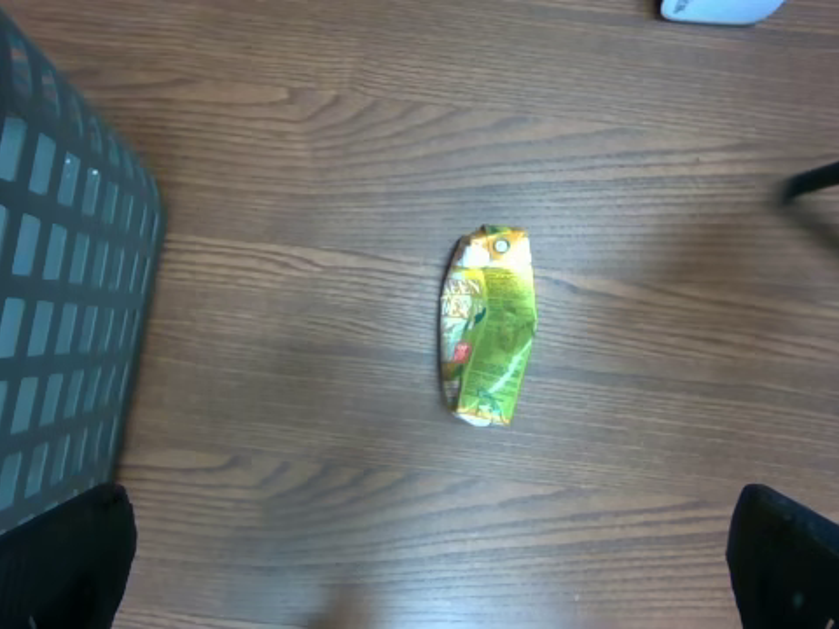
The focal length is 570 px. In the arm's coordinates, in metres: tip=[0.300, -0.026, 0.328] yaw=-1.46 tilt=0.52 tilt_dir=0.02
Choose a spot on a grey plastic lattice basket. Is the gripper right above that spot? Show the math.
Grey plastic lattice basket: pixel (13, 212)
Spot straight below the gripper: (395, 388)
Offset right in the image ≈ -0.159 m
Offset up in the image ≈ 0.083 m
Image right, in the arm's axes = (cos(yaw), sin(yaw)) = (cos(-1.46), sin(-1.46)) = (0.111, -0.994)
Image up, in the arm's axes = (-sin(yaw), cos(yaw)) = (0.994, 0.111)
Move = offset right × image right + offset up × image up = -0.159 × (0.111, -0.994) + 0.083 × (0.994, 0.111) = (0.065, 0.167) m
Goal = tip + move = (0.300, -0.026) + (0.065, 0.167) = (0.365, 0.141) m
Distance to move = √(0.065² + 0.167²) = 0.179 m
Lined up (within 0.02 m)? 0.179 ≥ 0.02, so no
